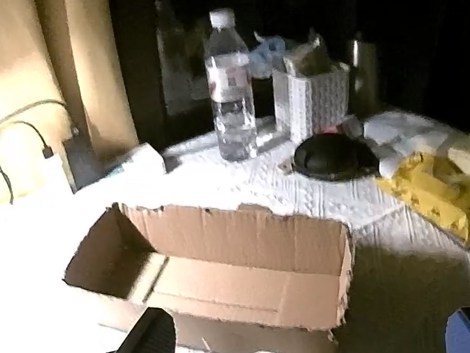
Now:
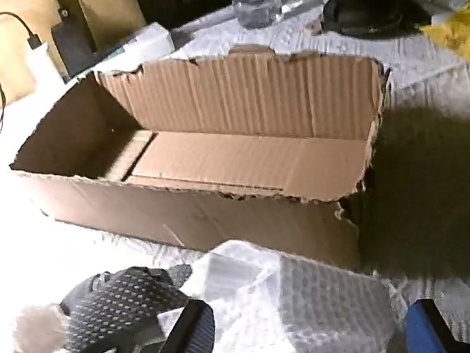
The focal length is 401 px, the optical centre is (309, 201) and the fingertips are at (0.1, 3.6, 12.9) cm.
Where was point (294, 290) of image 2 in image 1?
out of view
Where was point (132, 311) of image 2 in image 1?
out of view
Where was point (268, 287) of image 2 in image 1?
out of view
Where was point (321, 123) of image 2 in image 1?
[301, 262]
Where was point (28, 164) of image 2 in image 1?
[73, 278]
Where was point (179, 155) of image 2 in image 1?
[192, 278]
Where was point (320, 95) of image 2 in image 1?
[303, 244]
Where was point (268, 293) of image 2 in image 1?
out of view
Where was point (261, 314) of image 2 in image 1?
out of view
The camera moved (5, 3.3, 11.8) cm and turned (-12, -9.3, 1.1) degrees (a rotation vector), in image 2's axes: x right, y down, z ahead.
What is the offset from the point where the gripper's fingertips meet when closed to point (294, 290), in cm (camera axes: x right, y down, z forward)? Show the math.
In image 1: out of view, so can't triangulate
Estimated depth ≈ 13.7 cm
Right of the camera = (x − centre x) × depth / focal length = (294 − 309) × 13.7 / 401 = -0.5 cm
Down from the camera = (y − centre y) × depth / focal length = (290 − 201) × 13.7 / 401 = 3.0 cm
Offset = (right, down, depth) − fingertips = (-0.5, 3.0, 13.7) − (0.1, 3.6, 12.9) = (-0.6, -0.6, 0.8) cm
Is that point where the fingertips would close? maybe
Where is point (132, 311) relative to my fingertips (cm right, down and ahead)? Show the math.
In image 1: out of view, so can't triangulate
Estimated depth ≈ 15.8 cm
Right of the camera ≈ -7.7 cm
Down from the camera ≈ 4.8 cm
Offset = (right, down, depth) − fingertips = (-7.7, 4.8, 15.8) − (0.1, 3.6, 12.9) = (-7.8, 1.2, 2.9) cm
Is that point where the fingertips would close? no
